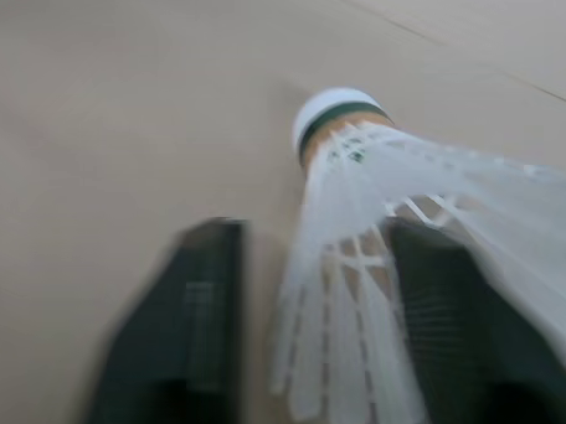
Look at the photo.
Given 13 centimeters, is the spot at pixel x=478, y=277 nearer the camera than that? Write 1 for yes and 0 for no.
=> 1
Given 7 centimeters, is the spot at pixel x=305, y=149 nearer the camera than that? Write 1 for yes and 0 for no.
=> 0
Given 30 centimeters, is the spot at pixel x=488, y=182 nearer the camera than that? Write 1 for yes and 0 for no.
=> 1
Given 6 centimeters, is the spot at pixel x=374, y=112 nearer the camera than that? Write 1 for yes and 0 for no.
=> 0
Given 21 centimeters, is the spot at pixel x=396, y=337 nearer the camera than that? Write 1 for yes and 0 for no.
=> 1
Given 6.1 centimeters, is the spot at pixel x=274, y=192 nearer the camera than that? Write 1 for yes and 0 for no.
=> 0
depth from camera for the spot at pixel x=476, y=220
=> 12.2 centimeters
